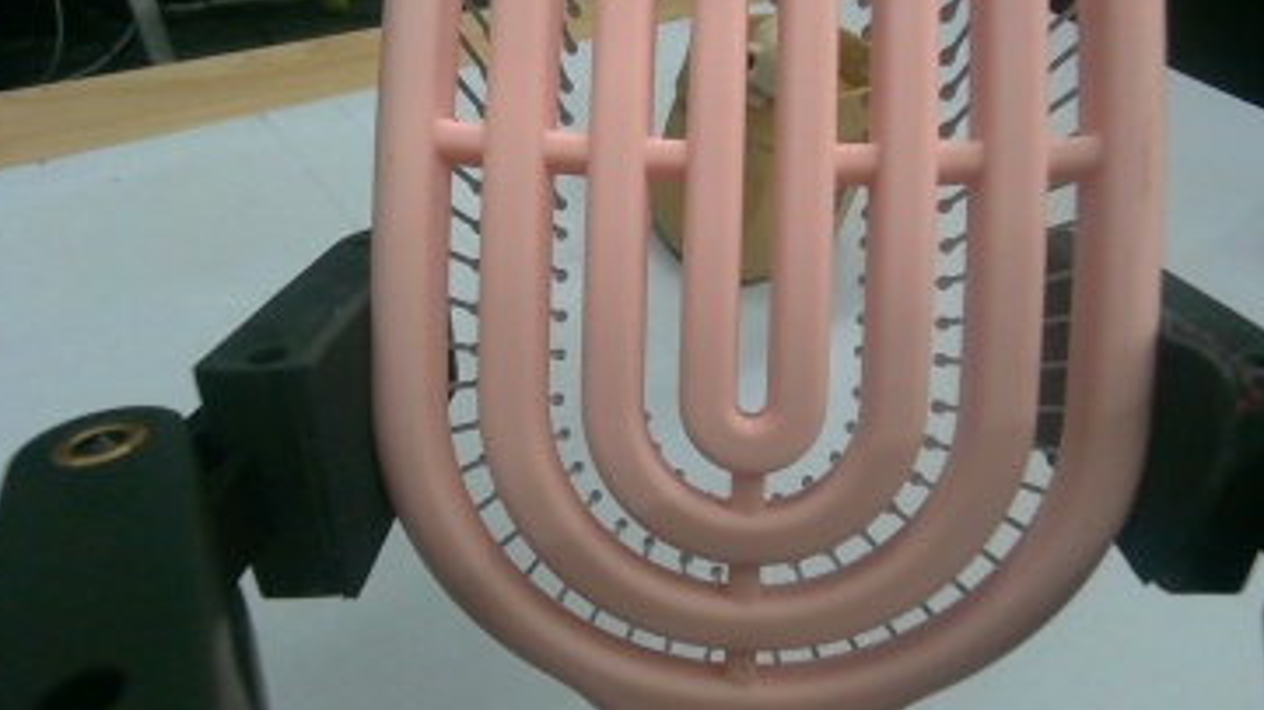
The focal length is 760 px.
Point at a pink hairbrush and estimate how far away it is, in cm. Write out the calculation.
Pixel: (677, 522)
Endpoints: (376, 321), (1153, 321)
Size in pixels = 1153 - 376 = 777 px
Actual size ≈ 6.8 cm
Depth = focal length × actual size / size in pixels = 760 × 6.8 / 777 = 6.7 cm
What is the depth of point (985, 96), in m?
0.066
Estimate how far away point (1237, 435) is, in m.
0.062
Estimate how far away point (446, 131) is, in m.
0.068
